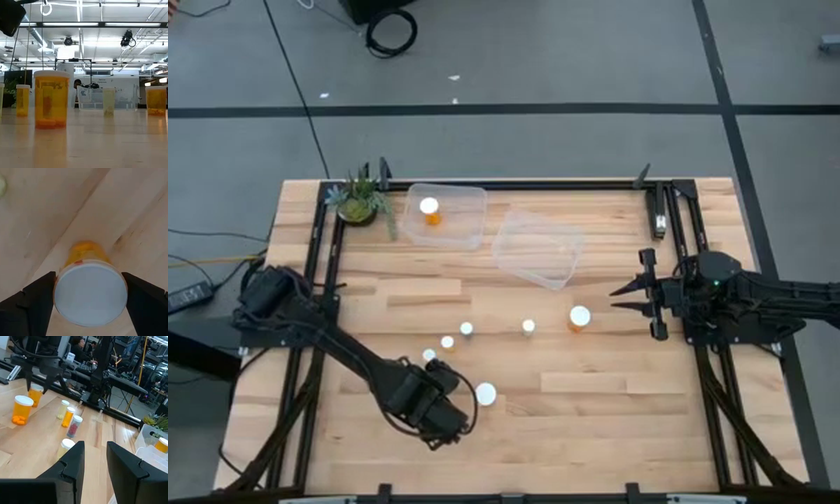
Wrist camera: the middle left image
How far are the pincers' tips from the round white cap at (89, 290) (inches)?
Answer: 0.7
